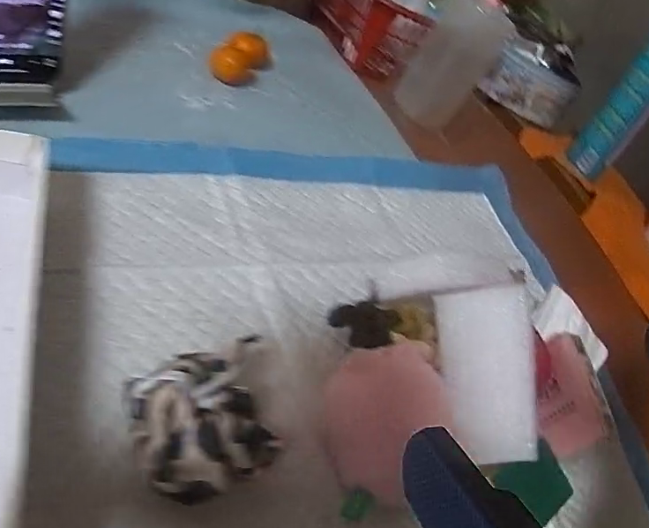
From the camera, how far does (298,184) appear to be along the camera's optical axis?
37.6cm

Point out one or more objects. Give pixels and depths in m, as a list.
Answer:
- red basket [370,12]: 0.530 m
- black-and-white knotted cloth [198,441]: 0.184 m
- white foam block [489,379]: 0.259 m
- pink plush [379,414]: 0.234 m
- white tray [33,202]: 0.211 m

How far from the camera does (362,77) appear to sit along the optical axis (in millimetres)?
579

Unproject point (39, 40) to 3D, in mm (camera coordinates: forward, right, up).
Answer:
(294, -175, 149)

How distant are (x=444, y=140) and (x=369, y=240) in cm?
23.9

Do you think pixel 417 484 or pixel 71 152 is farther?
pixel 71 152

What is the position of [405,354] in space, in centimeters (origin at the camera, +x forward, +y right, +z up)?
(26.1, 4.0, -4.3)

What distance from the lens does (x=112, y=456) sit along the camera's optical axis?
0.19 m

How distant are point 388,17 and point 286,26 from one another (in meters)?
0.12

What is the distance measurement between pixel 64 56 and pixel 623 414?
537 millimetres

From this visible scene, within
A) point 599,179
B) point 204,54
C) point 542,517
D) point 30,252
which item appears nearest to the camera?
point 30,252

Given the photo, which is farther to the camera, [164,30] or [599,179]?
[599,179]

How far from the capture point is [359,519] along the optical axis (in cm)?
21.5

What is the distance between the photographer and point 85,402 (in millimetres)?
203

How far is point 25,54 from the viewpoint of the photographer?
292 millimetres

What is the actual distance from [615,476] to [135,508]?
343 mm

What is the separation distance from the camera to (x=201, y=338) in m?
0.25

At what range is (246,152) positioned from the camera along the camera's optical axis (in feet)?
1.23
